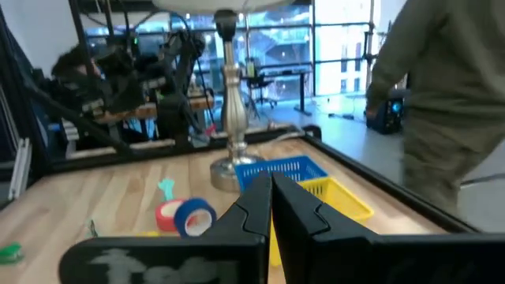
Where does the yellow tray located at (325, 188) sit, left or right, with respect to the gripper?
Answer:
Right.
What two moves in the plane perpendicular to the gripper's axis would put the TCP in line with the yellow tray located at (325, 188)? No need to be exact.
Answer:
0.11 metres right; 0.17 metres down.
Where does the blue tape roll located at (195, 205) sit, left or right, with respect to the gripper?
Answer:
Left.
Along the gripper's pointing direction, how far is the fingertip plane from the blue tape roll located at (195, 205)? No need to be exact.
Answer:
0.22 metres.
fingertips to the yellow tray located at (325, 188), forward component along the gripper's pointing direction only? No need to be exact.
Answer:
0.28 metres.
